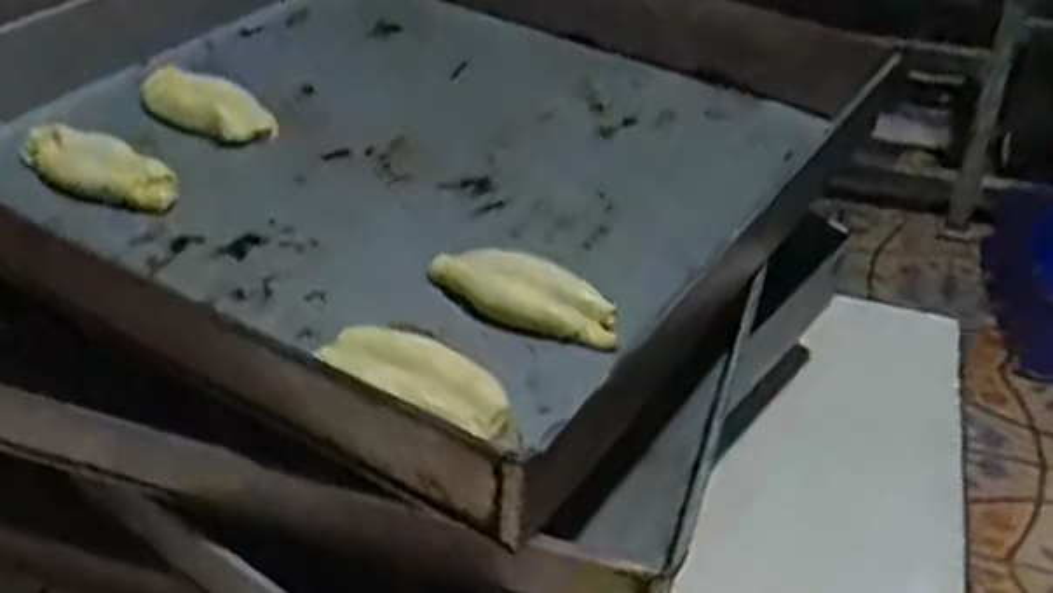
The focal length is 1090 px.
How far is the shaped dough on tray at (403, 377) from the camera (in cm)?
50.6
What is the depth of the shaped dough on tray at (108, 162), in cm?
63.5
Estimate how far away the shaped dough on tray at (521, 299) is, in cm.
55.3
